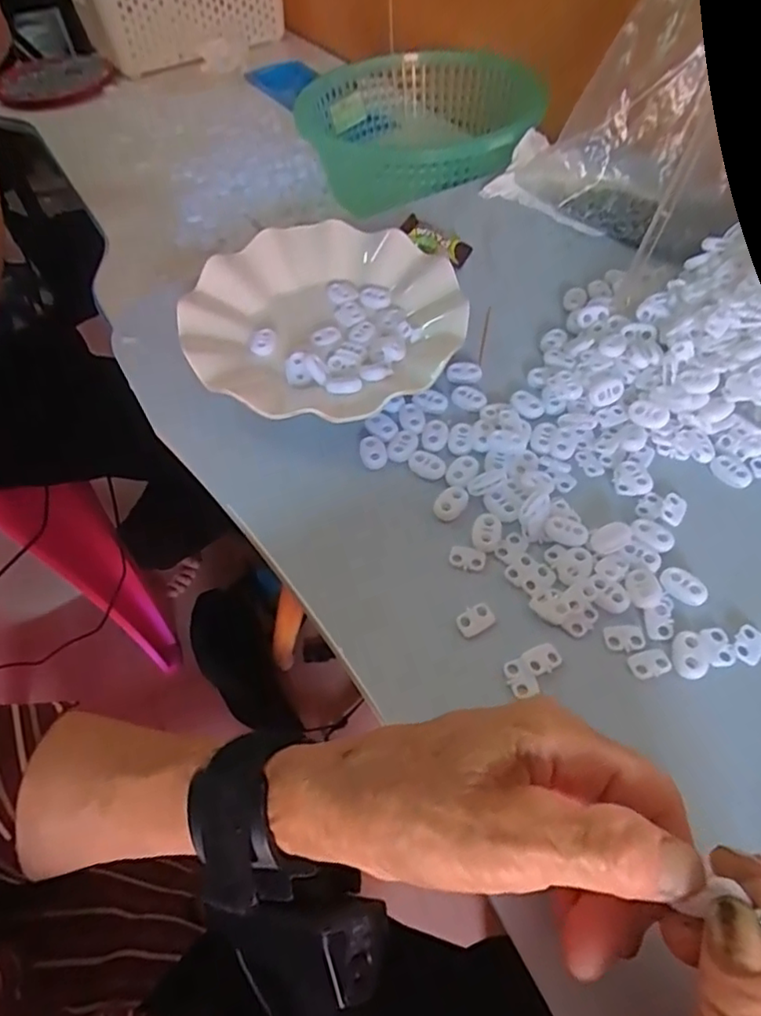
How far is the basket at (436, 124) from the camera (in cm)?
59.1
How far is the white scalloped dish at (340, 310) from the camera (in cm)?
39.6
